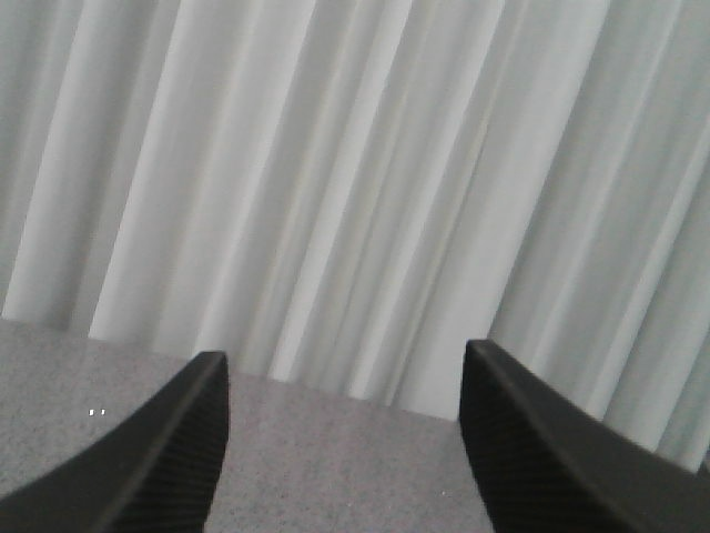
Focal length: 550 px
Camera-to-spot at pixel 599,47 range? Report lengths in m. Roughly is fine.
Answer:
about 0.82 m
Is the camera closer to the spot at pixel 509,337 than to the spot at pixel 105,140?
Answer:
nope
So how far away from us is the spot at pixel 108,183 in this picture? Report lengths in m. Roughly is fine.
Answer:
about 0.80 m
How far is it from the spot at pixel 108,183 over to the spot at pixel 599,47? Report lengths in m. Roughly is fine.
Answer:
about 0.75 m
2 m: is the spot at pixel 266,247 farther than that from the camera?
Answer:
nope
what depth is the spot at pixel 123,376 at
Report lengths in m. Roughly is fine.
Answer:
about 0.72 m
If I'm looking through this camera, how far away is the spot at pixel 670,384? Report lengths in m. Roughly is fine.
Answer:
about 0.95 m
